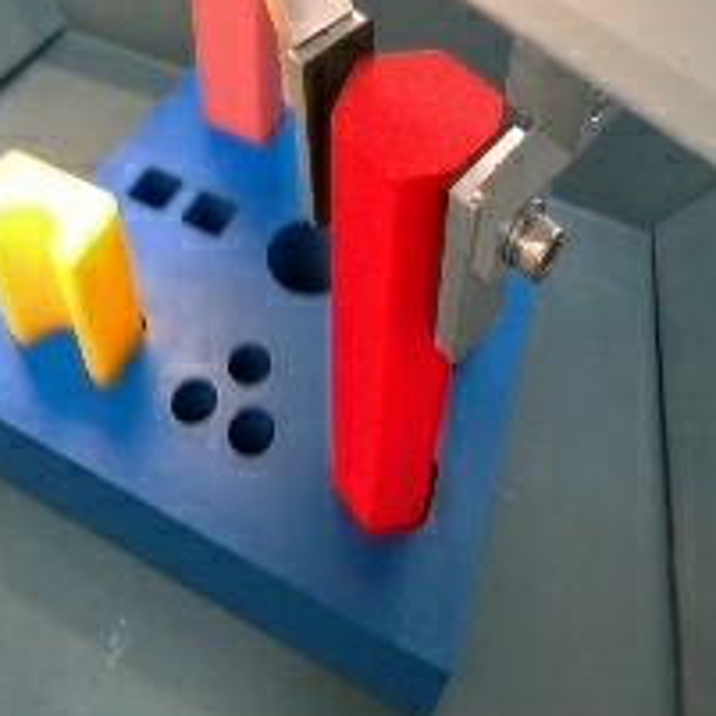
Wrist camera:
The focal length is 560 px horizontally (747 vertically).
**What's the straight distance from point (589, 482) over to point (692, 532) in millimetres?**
approx. 50mm

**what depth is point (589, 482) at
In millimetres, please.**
approx. 290mm

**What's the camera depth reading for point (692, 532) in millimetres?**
approx. 267mm

